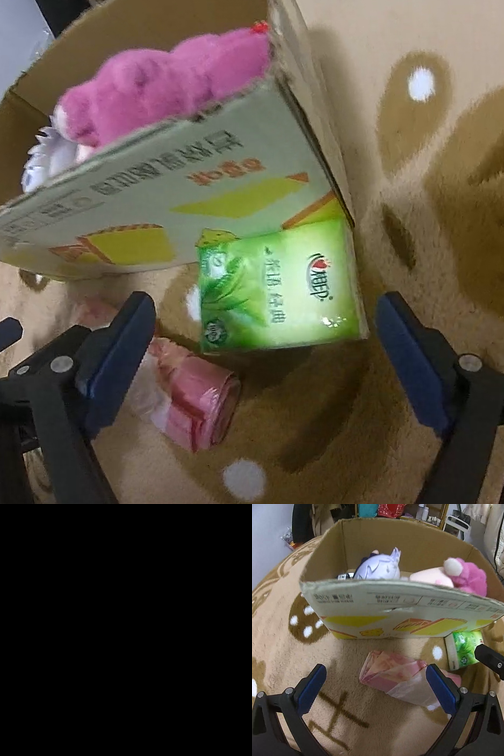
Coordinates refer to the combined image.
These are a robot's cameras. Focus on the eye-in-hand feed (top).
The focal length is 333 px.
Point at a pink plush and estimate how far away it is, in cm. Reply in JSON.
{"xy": [159, 87], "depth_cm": 11.6}
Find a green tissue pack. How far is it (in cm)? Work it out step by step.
Position in the image: (278, 286)
Endpoints: (266, 234), (285, 348)
Apparent size = sqrt((285 - 266)**2 + (348 - 234)**2) = 116 px
Physical size ~ 5.1 cm
Distance from the camera = focal length * physical size / apparent size = 333 * 5.1 / 116 = 14.6 cm
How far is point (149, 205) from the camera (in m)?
0.121
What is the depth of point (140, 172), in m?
0.098
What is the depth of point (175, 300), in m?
0.190
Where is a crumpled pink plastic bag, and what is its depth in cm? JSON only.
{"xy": [191, 398], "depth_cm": 13.7}
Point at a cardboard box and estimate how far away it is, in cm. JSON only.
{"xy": [159, 194], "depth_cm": 11.4}
